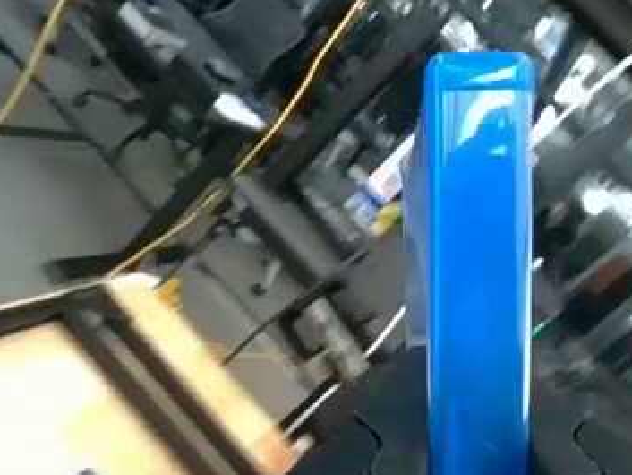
From the camera's viewpoint, is pixel 108,262 closer in than pixel 620,305?
1. No 2. Yes
2.

Please determine how far apart pixel 582,321 and pixel 484,248 are.
1. 60 cm 2. 357 cm 3. 108 cm 4. 196 cm
2.

From this vantage point, how far off is pixel 283,2?
1. 293 cm 2. 462 cm 3. 728 cm
1.

Can you estimate how far pixel 108,262 is from pixel 147,350?
1. 163 cm 2. 285 cm 3. 53 cm 4. 93 cm
1.

Let me check the distance from pixel 620,305 to pixel 283,2.
1. 246 cm 2. 70 cm 3. 459 cm 4. 132 cm
1.

Does pixel 557,95 fall at a range of less than 160 cm from the camera?
1. Yes 2. No
2.

